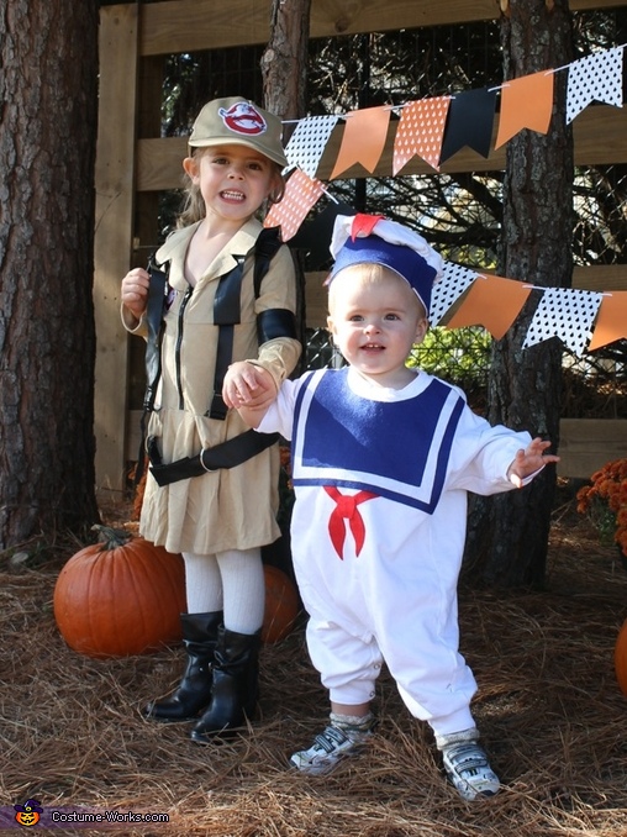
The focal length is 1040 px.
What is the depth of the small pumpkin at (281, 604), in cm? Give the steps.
Edges: (275, 567), (273, 644)
Physical size: about 27.1 cm
Apparent size = sqrt((275 - 273)^2 + (644 - 567)^2) = 77 px
Depth = focal length * physical size / apparent size = 1040 * 27.1 / 77 = 366.0 cm
